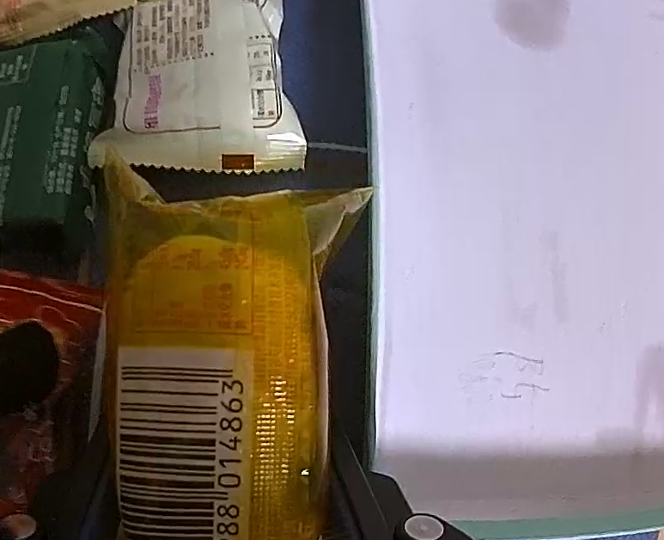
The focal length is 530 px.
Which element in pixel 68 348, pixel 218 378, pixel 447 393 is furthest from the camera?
pixel 447 393

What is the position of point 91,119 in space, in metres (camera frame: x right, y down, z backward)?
(-0.074, -0.049, -0.150)

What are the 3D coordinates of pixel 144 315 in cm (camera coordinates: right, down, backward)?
(-3.2, 0.8, -8.6)

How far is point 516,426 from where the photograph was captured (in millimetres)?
150

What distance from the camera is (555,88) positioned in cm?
17.6

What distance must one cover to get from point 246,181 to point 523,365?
0.104 m

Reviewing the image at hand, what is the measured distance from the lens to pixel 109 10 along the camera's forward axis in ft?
0.514

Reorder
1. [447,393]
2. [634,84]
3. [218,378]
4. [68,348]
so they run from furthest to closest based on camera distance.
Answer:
[634,84] > [447,393] > [68,348] > [218,378]

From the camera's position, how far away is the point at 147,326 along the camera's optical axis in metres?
0.085

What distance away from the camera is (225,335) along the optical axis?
3.37 inches

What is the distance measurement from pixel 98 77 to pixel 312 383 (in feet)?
0.419

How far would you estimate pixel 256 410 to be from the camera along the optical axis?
85 millimetres

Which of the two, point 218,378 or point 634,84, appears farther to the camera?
point 634,84

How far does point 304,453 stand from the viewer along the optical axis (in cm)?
8.8

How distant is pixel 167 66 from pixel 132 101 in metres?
0.016

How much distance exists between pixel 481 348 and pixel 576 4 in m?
0.151

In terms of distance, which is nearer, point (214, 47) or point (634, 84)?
point (214, 47)

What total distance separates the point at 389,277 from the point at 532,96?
3.43 inches

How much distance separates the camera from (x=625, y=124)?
0.573 ft

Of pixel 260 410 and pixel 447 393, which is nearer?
pixel 260 410

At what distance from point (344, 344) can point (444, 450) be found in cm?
4.4

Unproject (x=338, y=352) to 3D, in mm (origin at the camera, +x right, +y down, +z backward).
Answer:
(2, 24, -155)

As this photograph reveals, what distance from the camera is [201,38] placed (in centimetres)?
15.7
